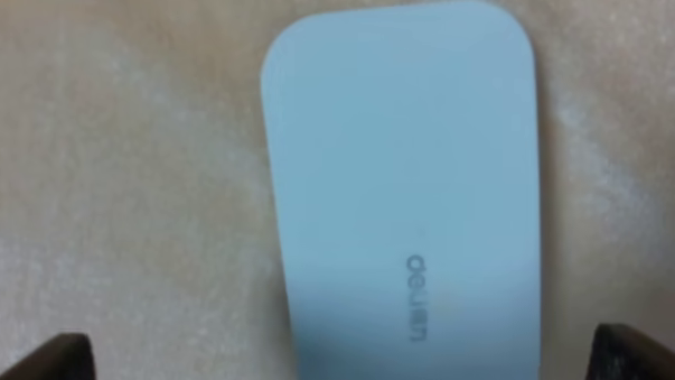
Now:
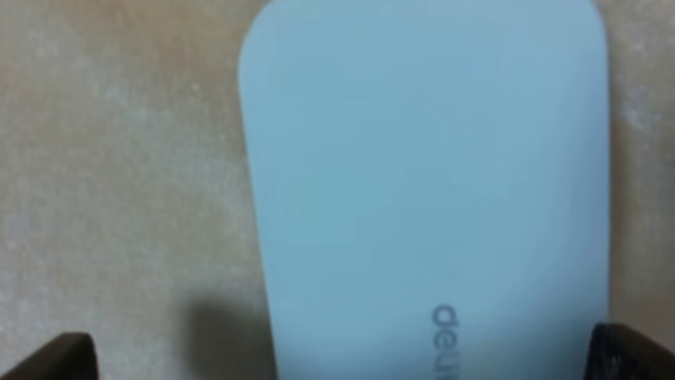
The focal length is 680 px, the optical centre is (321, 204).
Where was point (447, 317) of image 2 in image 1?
[417, 265]
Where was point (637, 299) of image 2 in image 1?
[572, 261]
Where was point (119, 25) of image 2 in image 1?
[165, 45]
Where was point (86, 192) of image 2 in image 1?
[136, 176]
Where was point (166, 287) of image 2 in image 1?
[197, 252]
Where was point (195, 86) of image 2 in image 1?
[223, 93]
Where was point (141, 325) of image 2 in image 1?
[177, 283]
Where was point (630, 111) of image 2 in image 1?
[562, 112]
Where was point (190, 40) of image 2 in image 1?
[220, 57]
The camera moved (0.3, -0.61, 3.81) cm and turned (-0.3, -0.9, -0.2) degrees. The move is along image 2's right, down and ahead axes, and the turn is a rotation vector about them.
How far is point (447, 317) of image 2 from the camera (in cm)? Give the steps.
Match in image 1: (417, 265)
Lens distortion: small
Without the rotation = (417, 265) rotated by (0.3, 0.9, 0.2) degrees = (428, 262)
Shift in y = 262 - 317 = -55 px
Pixels from centre = 262 - 204 = 58 px
Depth = (focal length * move down - pixels from centre * move ahead) / shift = (680 * (-0.61) - 58 * 3.81) / (-55) = (-414.8 - 220.98) / (-55) = -635.78 / (-55) = 11.6 cm
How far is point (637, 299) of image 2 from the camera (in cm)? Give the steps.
Match in image 1: (572, 261)
Lens distortion: small
Without the rotation = (572, 261) rotated by (0.3, 0.9, 0.2) degrees = (584, 259)
Shift in x = 584 - 637 = -53 px
Pixels from centre = 584 - 321 = 263 px
Depth = (focal length * move right - pixels from centre * move ahead) / shift = (680 * 0.3 - 263 * 3.81) / (-53) = (204 - 1002.03) / (-53) = -798.03 / (-53) = 15.1 cm
